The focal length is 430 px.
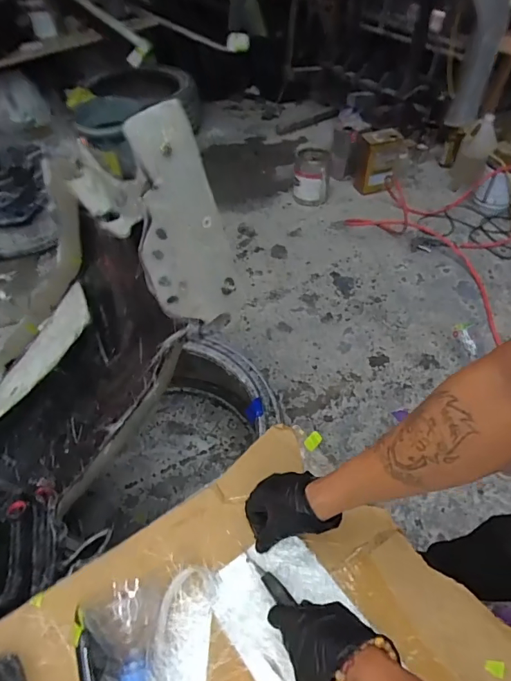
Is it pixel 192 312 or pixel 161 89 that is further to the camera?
pixel 161 89

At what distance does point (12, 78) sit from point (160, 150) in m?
2.427

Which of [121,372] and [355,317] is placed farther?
[355,317]

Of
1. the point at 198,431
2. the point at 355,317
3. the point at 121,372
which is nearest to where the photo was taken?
the point at 121,372

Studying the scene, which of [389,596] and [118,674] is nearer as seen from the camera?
[118,674]

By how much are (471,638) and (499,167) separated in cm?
179.4

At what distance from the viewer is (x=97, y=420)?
2.632 feet

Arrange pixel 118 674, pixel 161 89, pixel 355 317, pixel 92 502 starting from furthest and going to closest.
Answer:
pixel 161 89 → pixel 355 317 → pixel 92 502 → pixel 118 674

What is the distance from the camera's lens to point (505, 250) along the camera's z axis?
1745mm

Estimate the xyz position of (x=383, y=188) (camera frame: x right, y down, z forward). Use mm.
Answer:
(603, -715, 2011)

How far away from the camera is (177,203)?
1.316ft

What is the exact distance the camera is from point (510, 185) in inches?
75.17

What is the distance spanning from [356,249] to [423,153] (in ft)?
2.803

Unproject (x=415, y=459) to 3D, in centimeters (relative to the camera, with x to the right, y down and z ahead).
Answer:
(13.8, 10.2, 36.8)

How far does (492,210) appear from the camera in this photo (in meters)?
1.840

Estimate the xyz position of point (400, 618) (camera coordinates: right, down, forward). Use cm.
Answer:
(16.7, 32.0, 49.3)

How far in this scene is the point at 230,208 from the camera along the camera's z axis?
6.181ft

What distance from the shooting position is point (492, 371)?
32.0 centimetres

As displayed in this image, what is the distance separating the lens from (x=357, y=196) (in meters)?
1.989

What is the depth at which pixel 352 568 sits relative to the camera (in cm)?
52.4

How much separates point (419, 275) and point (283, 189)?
2.635ft

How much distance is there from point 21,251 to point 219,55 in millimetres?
1540

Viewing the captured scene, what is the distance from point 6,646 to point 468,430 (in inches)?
21.35
